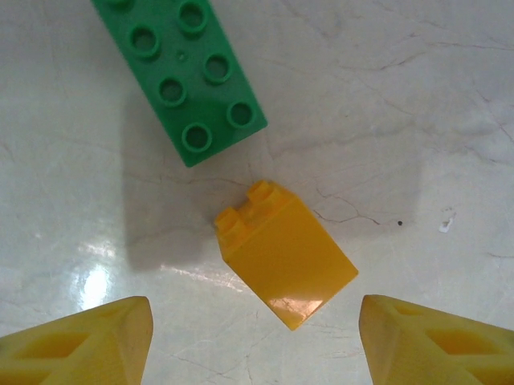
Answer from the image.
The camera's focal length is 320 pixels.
> Hey, in this wrist-cam shot, is the orange lego at (x=275, y=245) down or up from the green lego at (x=173, y=44)?
down
> Say right or left: where is the green lego at (x=173, y=44) relative to the gripper jaws in the photo?
left
> In the picture, would the orange lego at (x=275, y=245) be moved right or left to get to the green lego at (x=173, y=44)?
left
> Does moving the gripper forward 9cm result in the fingertips passing the green lego at (x=173, y=44)?
yes
